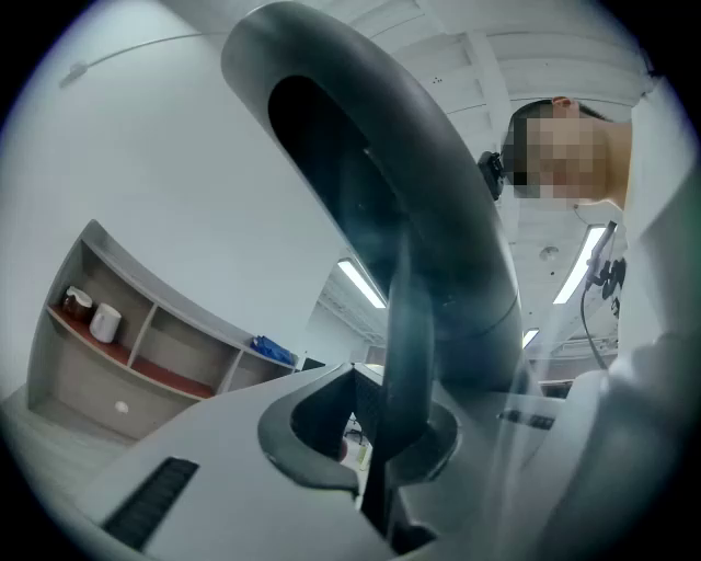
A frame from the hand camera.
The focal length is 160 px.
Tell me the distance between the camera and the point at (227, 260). roughly 23.4 inches
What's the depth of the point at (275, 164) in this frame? roughly 31.1 inches
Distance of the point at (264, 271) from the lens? roughly 28.8 inches
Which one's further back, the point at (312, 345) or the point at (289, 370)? the point at (312, 345)
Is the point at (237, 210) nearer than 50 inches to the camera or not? yes
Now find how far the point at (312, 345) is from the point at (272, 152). roughly 144.4 inches
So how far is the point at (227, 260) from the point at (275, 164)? roughly 24.3 inches
